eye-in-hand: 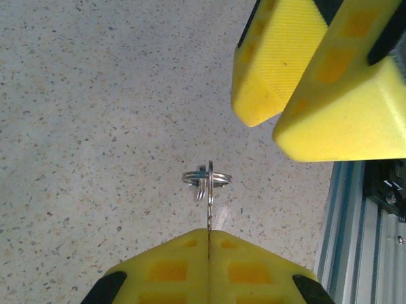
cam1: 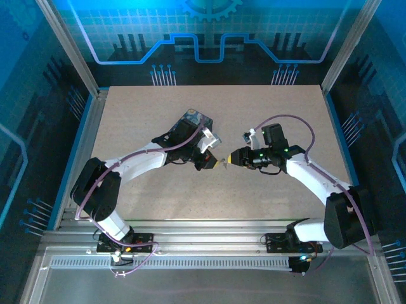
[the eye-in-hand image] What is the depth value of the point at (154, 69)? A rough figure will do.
The point at (154, 69) has a depth from the camera of 0.25 m.
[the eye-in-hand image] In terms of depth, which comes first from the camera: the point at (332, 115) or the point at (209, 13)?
The nearer to the camera, of the point at (332, 115) and the point at (209, 13), is the point at (332, 115).
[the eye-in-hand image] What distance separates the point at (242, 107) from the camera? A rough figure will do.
Relative to the camera, the point at (242, 107) sits at a depth of 0.12 m.
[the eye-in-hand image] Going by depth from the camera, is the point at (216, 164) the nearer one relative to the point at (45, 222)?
no
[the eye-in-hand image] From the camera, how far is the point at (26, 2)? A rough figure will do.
Relative to the camera, the point at (26, 2) sits at a depth of 0.22 m.
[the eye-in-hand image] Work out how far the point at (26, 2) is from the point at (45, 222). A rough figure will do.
As the crow flies, the point at (26, 2) to the point at (45, 222) is 0.18 m.
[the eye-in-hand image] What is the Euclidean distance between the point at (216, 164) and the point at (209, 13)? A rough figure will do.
Measured in 3D, the distance from the point at (216, 164) to the point at (209, 13) is 0.19 m.
